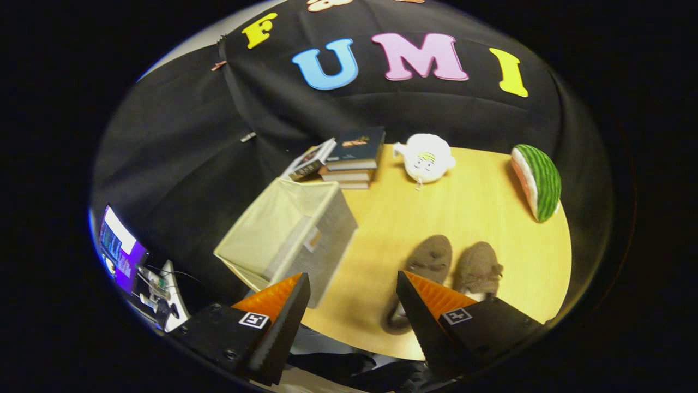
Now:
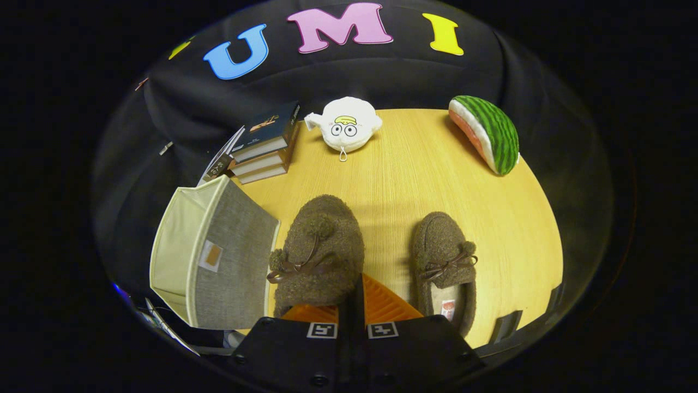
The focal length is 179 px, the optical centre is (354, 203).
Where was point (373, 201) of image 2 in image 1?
[438, 226]
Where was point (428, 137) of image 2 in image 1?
[489, 180]
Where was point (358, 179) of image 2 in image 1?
[429, 206]
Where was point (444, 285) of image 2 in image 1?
[475, 290]
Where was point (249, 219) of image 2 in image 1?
[342, 219]
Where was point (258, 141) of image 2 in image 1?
[353, 158]
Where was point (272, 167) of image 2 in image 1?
[358, 181]
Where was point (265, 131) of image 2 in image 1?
[358, 150]
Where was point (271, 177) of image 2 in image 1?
[354, 189]
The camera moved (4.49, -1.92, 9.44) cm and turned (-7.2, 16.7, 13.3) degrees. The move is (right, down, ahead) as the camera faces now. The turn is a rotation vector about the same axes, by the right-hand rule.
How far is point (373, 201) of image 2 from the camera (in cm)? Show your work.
Match in image 1: (438, 226)
Lens distortion: too large to triangulate
Depth ≈ 34.5 cm
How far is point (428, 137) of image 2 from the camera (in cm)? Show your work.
Match in image 1: (489, 180)
Lens distortion: too large to triangulate
Depth ≈ 43.3 cm
